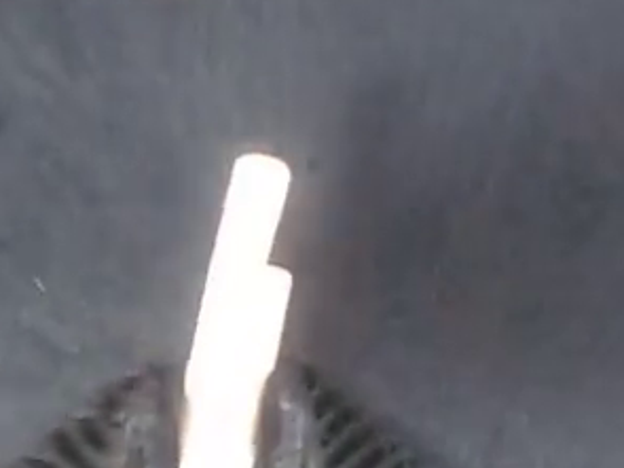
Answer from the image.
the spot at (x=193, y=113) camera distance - 5 inches
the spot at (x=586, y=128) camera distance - 5 inches
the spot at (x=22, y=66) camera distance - 5 inches
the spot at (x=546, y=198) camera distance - 5 inches
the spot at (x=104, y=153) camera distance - 5 inches
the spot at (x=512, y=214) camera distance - 5 inches
